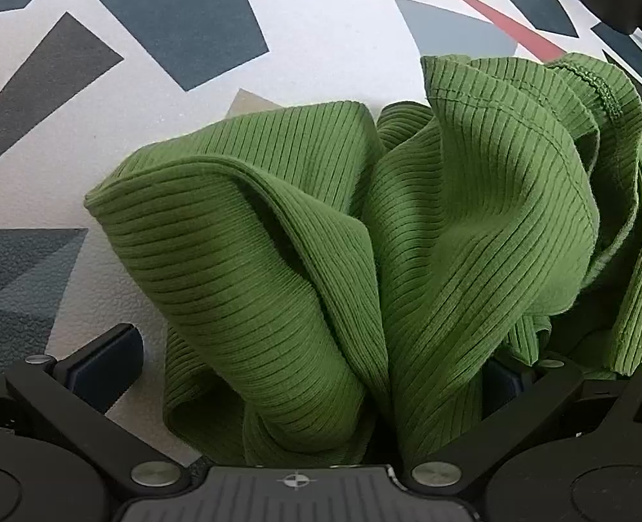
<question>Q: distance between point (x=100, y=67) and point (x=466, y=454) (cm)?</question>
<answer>24.4</answer>
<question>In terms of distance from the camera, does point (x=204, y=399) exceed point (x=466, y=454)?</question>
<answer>yes</answer>
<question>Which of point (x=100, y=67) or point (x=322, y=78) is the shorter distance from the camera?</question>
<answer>point (x=100, y=67)</answer>
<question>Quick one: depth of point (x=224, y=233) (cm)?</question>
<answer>10.3</answer>
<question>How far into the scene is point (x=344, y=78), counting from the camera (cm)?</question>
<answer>25.8</answer>
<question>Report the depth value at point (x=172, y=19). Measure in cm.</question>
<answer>25.2</answer>
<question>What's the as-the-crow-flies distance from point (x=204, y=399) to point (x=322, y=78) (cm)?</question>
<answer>18.3</answer>
